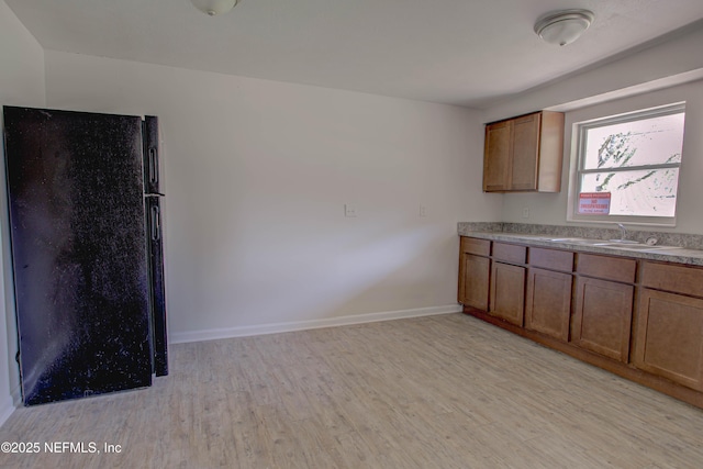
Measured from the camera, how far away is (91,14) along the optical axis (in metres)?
2.14

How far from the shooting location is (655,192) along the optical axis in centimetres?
291

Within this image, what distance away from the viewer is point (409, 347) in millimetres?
3049

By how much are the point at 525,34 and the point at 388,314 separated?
2673 mm

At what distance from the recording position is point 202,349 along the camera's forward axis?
9.69ft

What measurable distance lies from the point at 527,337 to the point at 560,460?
170 centimetres

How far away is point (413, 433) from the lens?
190 cm

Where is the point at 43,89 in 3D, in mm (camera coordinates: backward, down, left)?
(-2605, -1028, 2185)

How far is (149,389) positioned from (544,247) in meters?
3.09

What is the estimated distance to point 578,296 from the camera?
9.14 ft

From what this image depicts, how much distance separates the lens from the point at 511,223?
412 centimetres

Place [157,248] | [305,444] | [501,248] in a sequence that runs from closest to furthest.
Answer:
[305,444] → [157,248] → [501,248]

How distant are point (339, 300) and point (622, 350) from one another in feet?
7.40

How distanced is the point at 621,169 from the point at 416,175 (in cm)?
177

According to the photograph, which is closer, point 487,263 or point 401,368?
point 401,368

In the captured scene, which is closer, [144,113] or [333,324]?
[144,113]

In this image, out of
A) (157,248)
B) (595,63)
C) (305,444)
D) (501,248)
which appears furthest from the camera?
(501,248)

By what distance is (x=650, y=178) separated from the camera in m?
2.94

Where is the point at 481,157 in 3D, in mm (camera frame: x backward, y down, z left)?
(-4094, -857, -1450)

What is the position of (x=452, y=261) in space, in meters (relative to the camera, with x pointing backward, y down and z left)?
(-4.09, 0.31, -1.12)

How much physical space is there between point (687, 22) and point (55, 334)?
405cm

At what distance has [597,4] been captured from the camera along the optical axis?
6.38 ft
